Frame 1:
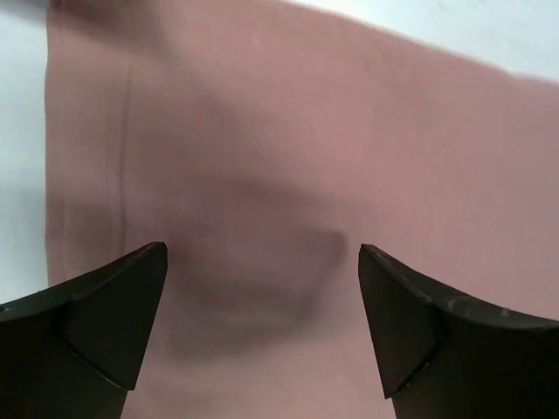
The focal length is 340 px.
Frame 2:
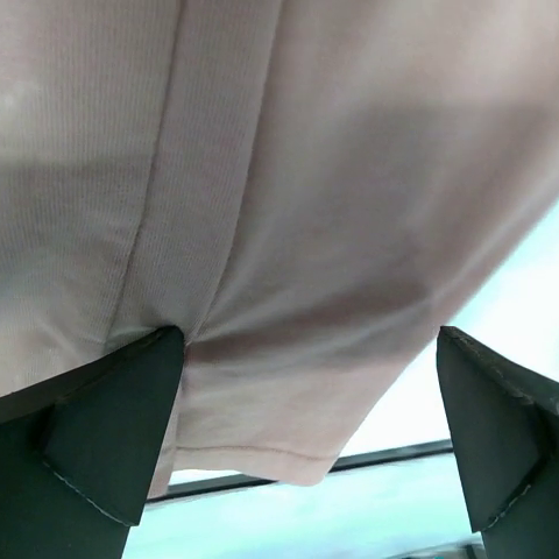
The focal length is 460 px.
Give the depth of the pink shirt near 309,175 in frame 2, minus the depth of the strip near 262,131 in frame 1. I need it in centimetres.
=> -4.8
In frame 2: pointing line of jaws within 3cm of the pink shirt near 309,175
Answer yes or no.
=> No.
